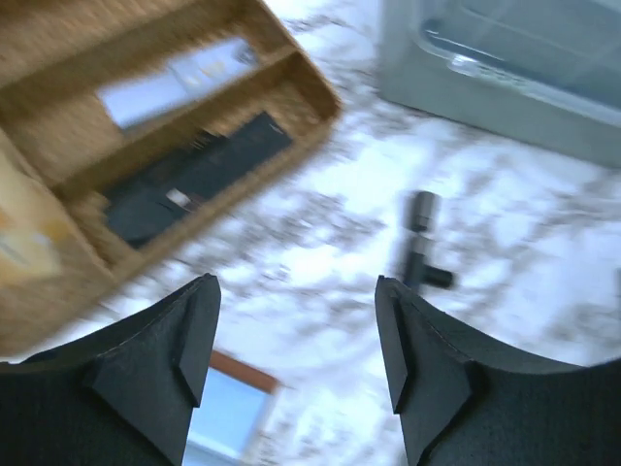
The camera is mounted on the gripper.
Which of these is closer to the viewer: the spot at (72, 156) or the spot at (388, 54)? the spot at (72, 156)
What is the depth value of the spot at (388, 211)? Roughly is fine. 42 cm
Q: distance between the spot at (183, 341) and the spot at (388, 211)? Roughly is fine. 34 cm
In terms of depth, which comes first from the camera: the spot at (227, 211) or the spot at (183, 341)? the spot at (183, 341)
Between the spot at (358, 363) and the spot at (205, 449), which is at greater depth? the spot at (358, 363)
